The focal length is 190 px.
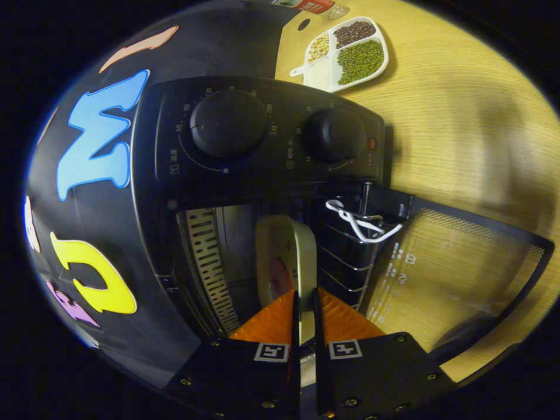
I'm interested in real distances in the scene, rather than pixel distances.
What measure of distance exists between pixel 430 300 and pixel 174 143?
25.0 cm

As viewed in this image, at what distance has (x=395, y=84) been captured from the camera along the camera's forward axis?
0.390 ft

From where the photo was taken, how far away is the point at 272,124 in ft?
0.327

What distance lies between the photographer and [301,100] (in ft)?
0.337

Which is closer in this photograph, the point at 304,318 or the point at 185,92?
the point at 185,92

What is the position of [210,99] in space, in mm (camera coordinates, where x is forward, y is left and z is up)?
(74, 37, 63)

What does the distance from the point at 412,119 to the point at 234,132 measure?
0.499ft

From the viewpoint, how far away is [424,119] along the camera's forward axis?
0.107m

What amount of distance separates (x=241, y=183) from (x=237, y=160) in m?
0.014

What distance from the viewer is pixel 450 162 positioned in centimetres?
9.7

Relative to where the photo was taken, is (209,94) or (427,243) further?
(427,243)

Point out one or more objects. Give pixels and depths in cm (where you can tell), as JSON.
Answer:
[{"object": "oven door", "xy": [451, 268], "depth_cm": 10.2}, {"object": "electric oven", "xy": [253, 146]}]

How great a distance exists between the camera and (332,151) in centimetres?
10.6

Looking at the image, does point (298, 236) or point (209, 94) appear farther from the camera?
point (298, 236)

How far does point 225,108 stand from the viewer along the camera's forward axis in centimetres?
7.8

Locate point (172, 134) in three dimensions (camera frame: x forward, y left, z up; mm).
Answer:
(77, 56, 44)

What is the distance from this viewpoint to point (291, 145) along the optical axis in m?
0.108

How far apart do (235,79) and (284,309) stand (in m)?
0.165
